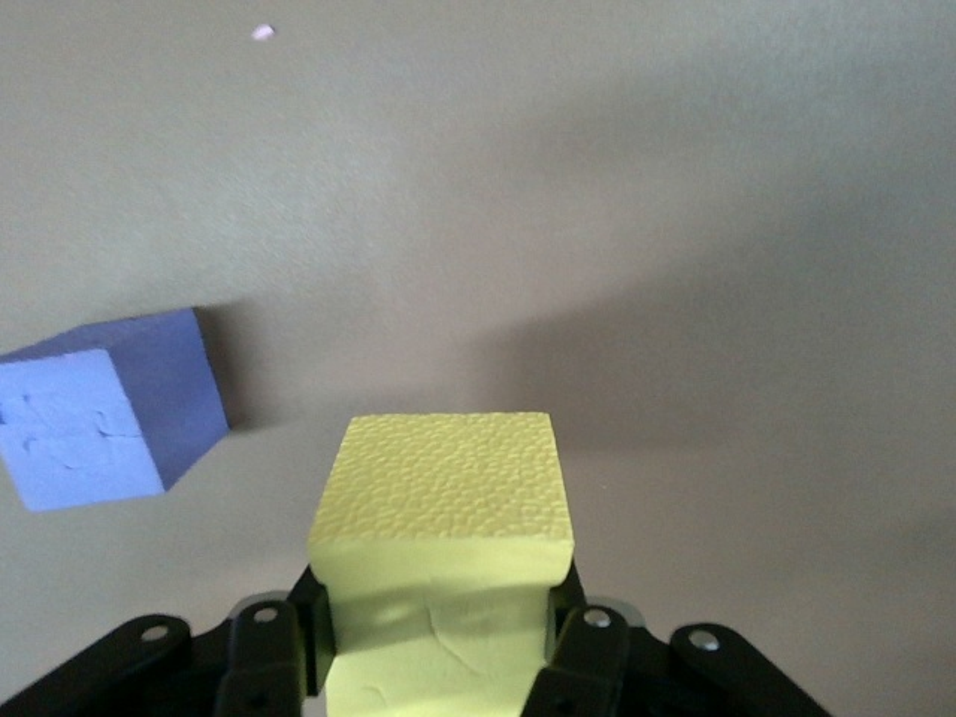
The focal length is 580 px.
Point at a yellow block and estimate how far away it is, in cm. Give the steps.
Location: (442, 541)
Endpoints: (311, 565), (568, 565)
Span in pixels = 568 - 311 = 257 px
True span ≈ 5.7 cm
Distance = focal length × true span / span in pixels = 580 × 5.7 / 257 = 12.9 cm
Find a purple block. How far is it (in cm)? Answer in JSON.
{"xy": [111, 407], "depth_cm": 21.3}
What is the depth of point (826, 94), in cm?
22.6
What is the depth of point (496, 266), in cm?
25.1
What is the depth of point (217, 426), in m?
0.269
